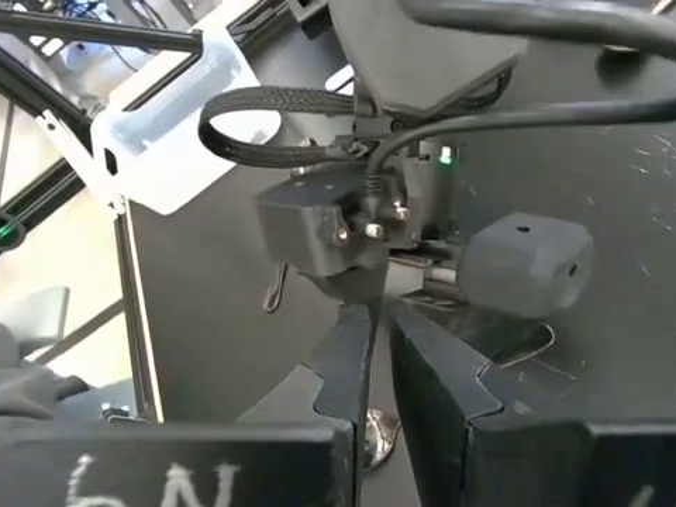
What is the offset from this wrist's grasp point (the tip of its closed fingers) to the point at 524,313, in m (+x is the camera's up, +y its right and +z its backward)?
(-0.007, 0.065, -0.077)

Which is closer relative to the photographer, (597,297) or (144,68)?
(597,297)

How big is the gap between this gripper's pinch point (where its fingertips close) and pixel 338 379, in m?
0.042

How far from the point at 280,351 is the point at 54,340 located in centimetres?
30.9

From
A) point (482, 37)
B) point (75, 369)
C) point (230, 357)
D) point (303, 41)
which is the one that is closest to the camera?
point (482, 37)

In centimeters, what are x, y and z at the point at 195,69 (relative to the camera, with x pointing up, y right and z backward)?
(21.7, -16.9, -54.0)

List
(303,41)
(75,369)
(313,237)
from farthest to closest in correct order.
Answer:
(303,41)
(75,369)
(313,237)

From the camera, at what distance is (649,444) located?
34 millimetres

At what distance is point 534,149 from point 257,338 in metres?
0.272

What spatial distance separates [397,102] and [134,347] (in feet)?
1.305

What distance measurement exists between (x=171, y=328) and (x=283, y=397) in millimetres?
416

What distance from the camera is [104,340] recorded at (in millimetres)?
487

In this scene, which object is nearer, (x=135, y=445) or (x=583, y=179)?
(x=135, y=445)

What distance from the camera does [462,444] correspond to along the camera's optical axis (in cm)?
6.1

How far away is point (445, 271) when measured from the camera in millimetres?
227

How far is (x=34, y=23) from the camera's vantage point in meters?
0.499

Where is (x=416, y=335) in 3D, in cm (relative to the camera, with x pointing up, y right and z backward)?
(-1.5, 1.5, -8.6)

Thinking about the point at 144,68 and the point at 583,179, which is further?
the point at 144,68

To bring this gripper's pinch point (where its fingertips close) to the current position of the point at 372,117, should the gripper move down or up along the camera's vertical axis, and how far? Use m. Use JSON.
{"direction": "up", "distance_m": 0.081}

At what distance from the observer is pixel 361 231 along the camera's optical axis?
20.0 cm

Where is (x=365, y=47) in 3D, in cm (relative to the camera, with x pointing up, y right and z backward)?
(7.0, 0.9, -15.4)

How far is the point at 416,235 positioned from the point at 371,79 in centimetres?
8.5

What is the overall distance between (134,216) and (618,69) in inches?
20.62

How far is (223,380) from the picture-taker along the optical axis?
0.390 metres

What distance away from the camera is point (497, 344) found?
301 mm

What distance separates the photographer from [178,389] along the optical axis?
409mm

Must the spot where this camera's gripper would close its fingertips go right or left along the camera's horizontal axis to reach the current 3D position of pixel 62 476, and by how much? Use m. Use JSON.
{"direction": "left", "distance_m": 0.032}
